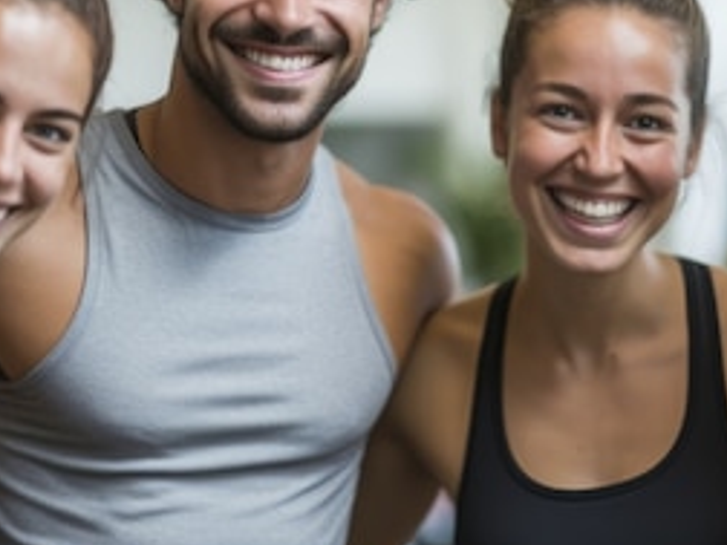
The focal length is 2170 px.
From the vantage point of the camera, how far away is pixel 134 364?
8.08ft

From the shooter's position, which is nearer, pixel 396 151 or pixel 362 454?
pixel 362 454

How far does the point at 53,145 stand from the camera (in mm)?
2072

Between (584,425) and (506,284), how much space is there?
0.27m

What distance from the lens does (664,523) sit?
246 centimetres

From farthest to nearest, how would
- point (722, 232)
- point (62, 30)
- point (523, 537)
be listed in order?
point (722, 232) → point (523, 537) → point (62, 30)

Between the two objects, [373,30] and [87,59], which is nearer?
[87,59]

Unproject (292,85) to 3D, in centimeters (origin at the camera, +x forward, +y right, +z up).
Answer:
(246, -8, 21)

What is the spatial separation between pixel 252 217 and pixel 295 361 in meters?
0.18

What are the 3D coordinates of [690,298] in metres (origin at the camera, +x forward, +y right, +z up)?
(2.60, 0.39, -0.03)

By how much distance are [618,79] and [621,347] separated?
334 mm

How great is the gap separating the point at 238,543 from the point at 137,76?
10.1 metres

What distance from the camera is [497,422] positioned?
258cm

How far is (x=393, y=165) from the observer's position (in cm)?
1311

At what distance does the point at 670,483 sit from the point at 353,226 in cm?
53

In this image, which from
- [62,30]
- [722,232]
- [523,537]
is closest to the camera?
[62,30]

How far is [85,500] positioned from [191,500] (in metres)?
0.12

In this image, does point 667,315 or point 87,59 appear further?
point 667,315

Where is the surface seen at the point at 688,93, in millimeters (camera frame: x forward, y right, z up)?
(2532, 380, 210)

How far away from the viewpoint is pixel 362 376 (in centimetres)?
262

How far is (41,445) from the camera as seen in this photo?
2.49m

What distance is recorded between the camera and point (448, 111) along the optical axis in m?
12.9

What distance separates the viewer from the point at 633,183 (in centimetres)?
246
